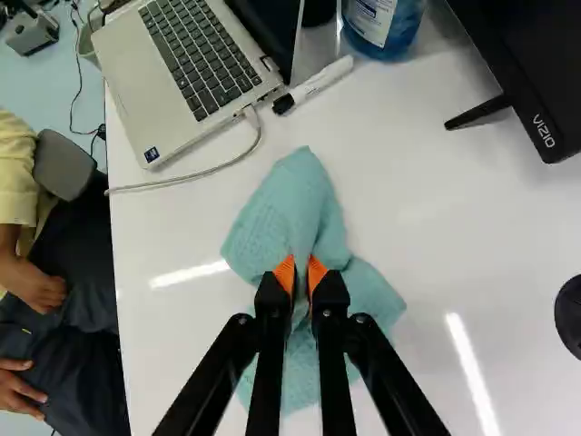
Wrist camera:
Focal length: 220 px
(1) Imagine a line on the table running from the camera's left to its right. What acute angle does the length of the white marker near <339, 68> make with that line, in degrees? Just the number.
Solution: 31
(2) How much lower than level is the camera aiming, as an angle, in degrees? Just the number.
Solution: 73
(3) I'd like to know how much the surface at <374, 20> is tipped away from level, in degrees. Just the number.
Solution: 89
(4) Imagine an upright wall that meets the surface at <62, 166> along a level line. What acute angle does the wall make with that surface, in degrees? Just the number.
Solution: 89
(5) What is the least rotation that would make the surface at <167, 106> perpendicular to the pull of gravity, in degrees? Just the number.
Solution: 1
